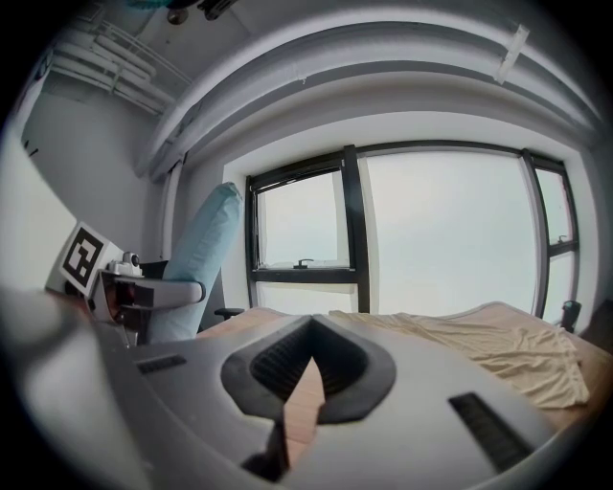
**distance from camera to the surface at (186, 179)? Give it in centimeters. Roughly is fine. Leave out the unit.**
125

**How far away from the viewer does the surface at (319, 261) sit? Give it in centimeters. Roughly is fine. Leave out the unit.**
108

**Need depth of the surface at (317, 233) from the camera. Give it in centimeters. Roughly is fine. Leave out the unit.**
109

